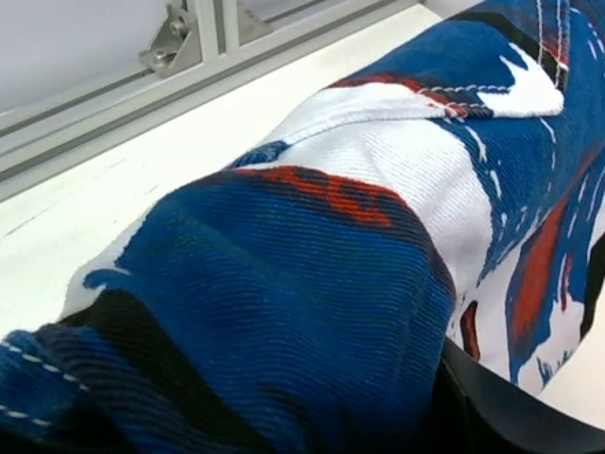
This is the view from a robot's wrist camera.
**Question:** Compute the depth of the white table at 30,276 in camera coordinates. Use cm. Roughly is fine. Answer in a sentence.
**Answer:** The estimated depth of the white table at 30,276 from the camera is 37 cm.

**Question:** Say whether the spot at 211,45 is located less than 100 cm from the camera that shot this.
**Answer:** yep

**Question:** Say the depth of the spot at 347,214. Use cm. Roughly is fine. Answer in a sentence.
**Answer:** The estimated depth of the spot at 347,214 from the camera is 10 cm.

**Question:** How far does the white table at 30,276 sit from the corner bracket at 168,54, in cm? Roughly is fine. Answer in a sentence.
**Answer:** The distance of the corner bracket at 168,54 from the white table at 30,276 is about 21 cm.

